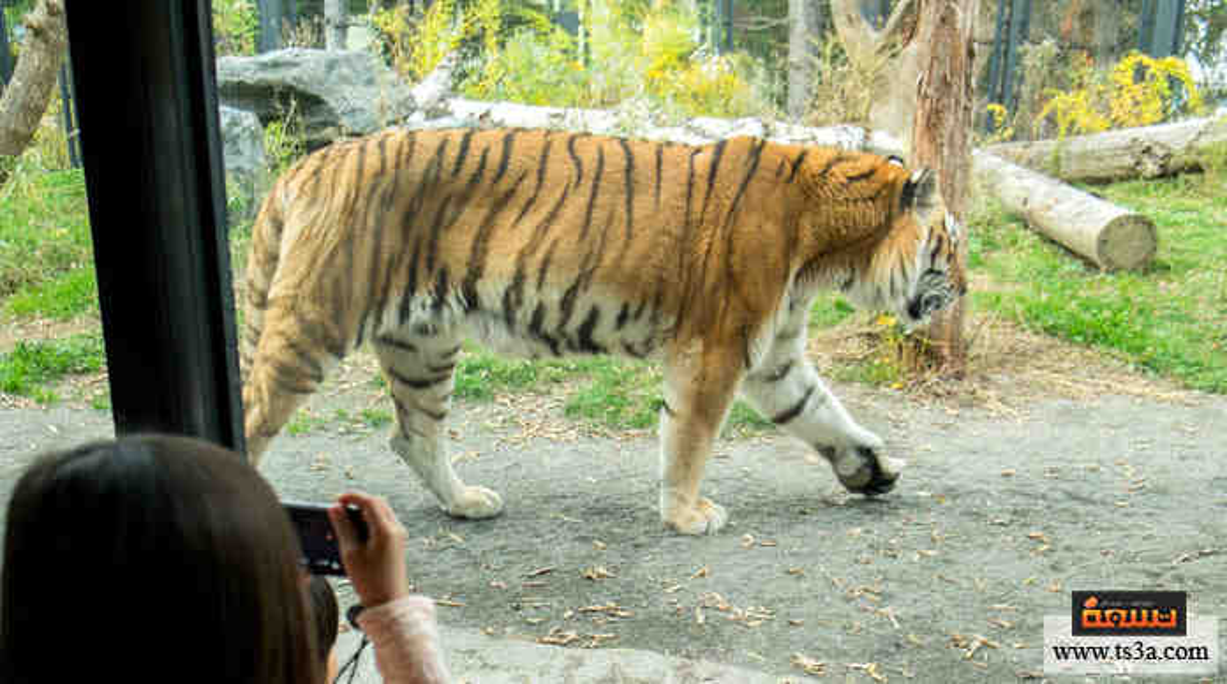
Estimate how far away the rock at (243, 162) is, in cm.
231.4
